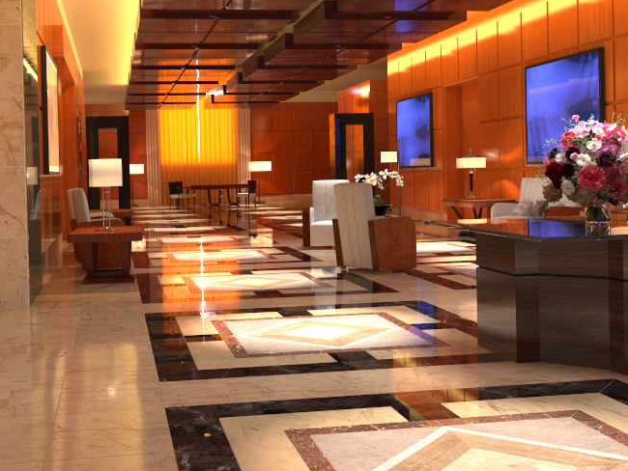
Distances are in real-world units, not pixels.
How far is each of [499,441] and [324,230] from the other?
8582mm

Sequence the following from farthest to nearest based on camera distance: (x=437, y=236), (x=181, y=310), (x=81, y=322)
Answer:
(x=437, y=236) → (x=181, y=310) → (x=81, y=322)

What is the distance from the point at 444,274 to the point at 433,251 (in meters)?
2.56

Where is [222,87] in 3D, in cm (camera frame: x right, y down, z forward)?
(-254, -413, 2352)

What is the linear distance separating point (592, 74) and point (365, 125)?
393 inches

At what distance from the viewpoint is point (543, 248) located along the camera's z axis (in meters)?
4.88

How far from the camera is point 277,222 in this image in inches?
739

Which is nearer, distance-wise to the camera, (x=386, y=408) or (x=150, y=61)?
(x=386, y=408)

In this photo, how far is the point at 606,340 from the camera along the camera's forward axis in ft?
15.6

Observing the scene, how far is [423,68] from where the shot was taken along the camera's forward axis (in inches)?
671

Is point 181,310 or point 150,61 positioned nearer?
point 181,310

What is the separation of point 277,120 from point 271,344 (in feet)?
88.8

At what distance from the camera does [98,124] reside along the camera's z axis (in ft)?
63.6

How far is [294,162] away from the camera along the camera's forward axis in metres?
32.3

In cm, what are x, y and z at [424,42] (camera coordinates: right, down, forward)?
(219, -382, 1700)

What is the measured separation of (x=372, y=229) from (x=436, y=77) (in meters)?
8.22

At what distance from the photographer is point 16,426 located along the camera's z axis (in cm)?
374

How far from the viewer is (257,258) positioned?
11.0 m

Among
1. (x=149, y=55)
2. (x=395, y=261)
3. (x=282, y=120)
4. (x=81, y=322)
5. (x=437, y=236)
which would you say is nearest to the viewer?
(x=81, y=322)

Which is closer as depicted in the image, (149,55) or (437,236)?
(437,236)

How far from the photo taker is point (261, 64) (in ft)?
58.5

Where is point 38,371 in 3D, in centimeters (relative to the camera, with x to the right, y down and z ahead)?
(-156, 77, 478)

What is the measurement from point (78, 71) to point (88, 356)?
55.9 feet
